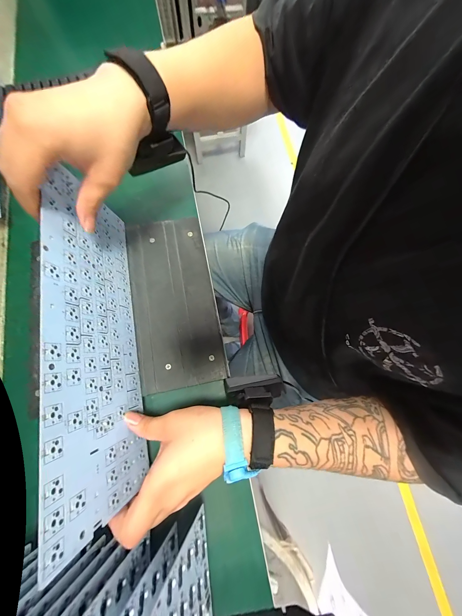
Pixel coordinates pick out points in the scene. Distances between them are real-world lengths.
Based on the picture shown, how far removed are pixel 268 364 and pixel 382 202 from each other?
1.212 feet

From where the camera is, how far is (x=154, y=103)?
0.203 metres

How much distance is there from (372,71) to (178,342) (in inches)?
12.51

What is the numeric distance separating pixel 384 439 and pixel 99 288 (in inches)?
13.70

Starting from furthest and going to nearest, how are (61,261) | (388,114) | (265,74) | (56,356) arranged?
(265,74) → (61,261) → (56,356) → (388,114)

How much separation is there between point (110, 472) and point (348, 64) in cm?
41.8

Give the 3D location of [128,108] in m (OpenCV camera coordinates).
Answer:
(-0.089, -0.175, 0.194)

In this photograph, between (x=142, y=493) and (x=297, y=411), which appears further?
(x=297, y=411)

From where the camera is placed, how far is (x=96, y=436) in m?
0.202

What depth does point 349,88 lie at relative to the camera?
187 millimetres

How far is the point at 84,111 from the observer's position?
0.182 metres

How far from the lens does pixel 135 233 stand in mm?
338

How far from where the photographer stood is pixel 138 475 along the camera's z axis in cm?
24.3

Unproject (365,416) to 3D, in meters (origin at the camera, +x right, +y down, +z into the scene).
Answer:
(0.151, 0.122, 0.249)

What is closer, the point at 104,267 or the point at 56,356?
the point at 56,356

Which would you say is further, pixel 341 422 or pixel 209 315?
pixel 209 315

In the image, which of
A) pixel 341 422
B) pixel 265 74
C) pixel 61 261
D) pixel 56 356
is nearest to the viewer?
pixel 56 356

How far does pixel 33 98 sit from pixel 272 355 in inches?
18.48

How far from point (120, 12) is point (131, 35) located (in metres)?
0.089

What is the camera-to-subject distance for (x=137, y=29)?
0.808 m

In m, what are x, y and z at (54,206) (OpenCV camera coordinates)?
(-0.172, -0.099, 0.216)

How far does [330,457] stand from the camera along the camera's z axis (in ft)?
0.750

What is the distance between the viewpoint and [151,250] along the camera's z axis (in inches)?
13.05
